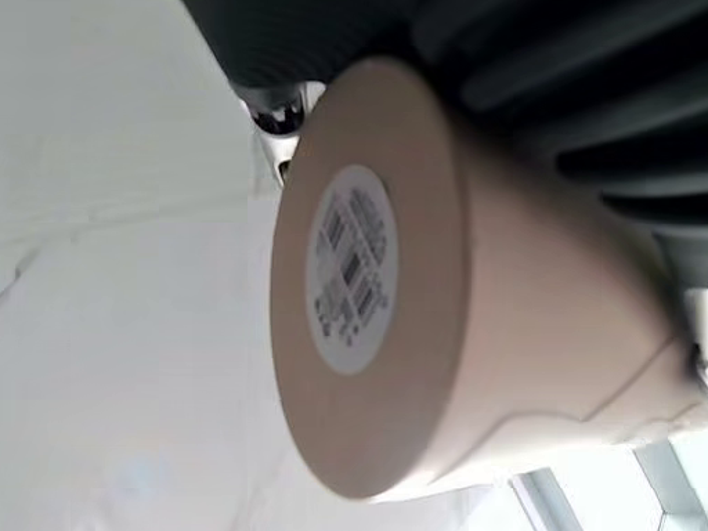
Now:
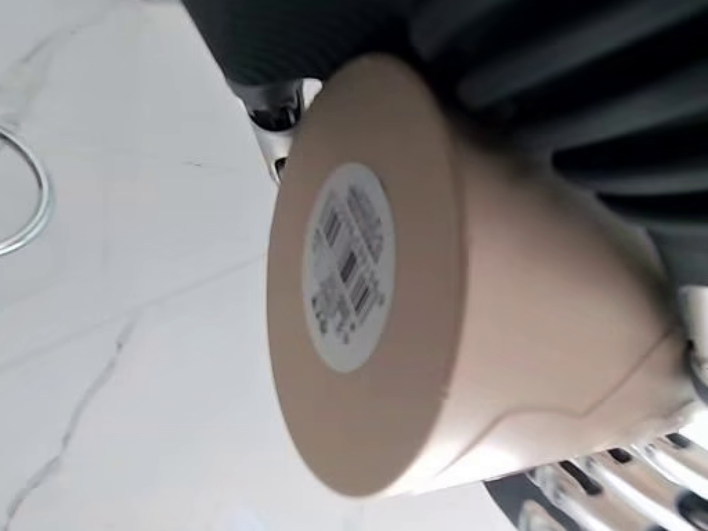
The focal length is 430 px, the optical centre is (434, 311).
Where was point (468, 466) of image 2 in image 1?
on the gripper
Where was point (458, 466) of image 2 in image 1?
on the gripper
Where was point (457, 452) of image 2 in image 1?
on the gripper
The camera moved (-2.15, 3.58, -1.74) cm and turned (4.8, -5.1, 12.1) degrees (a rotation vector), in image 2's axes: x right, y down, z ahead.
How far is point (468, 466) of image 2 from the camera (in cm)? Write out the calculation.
In image 1: it moves with the camera, so can't triangulate
Depth by eye ≈ 7.8 cm
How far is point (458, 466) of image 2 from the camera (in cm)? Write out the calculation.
In image 1: it moves with the camera, so can't triangulate
Depth by eye ≈ 7.7 cm
